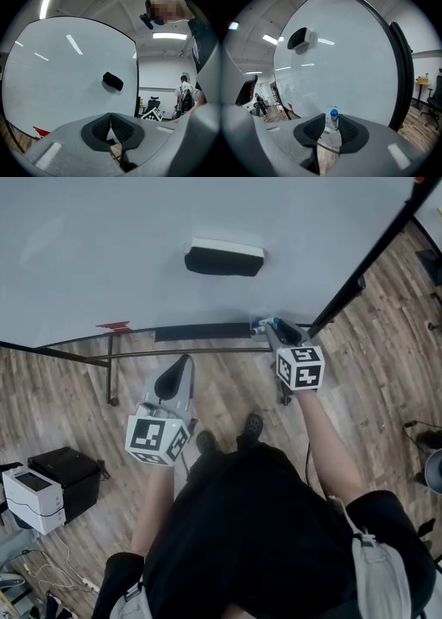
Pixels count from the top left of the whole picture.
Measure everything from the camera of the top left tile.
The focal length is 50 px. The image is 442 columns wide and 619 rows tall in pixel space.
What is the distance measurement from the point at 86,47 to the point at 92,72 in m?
0.149

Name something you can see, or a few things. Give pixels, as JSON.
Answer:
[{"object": "person", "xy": [183, 94]}]

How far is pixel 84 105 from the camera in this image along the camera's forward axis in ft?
0.725

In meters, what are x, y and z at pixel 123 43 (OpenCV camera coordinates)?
(0.111, -0.371, 0.352)

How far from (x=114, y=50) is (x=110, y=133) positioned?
1.800ft

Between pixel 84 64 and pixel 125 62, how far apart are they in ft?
0.925

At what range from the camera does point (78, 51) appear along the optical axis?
0.669 feet

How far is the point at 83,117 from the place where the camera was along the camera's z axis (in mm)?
215

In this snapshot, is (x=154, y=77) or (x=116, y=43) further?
(x=154, y=77)

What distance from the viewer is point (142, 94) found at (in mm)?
2367

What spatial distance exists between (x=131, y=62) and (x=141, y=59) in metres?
2.933

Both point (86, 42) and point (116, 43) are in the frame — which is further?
point (116, 43)

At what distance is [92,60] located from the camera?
0.241m

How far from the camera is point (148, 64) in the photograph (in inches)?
86.88

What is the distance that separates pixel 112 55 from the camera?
0.297 metres

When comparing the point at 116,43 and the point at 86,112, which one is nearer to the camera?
the point at 86,112

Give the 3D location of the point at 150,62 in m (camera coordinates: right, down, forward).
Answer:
(2.113, -1.343, 2.120)

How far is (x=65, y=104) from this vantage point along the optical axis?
181 mm
